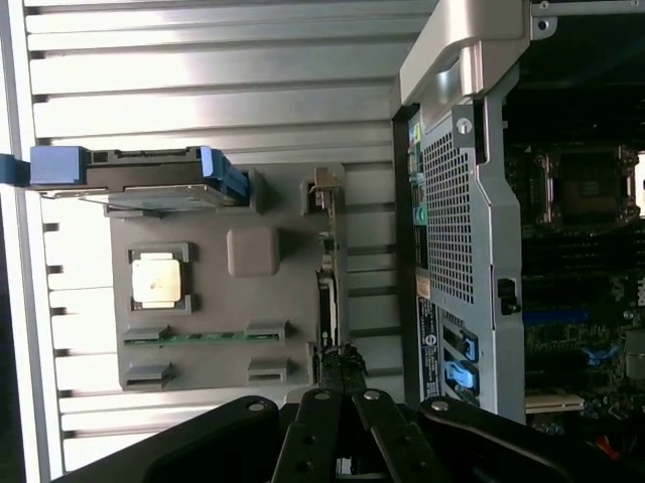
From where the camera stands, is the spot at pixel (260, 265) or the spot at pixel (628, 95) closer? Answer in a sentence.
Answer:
The spot at pixel (260, 265) is closer to the camera.
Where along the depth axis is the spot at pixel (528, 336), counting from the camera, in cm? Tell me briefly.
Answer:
36.8cm.
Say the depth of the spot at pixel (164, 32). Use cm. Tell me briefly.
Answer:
Depth: 36.7cm.
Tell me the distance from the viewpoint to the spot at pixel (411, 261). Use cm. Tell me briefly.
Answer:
Approximately 36.3cm.
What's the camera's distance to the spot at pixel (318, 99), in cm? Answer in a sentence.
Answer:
That's 37.3cm.
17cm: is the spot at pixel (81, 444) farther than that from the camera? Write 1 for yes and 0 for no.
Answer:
1
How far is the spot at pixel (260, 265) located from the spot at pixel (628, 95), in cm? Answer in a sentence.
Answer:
It comes to 37.1cm.
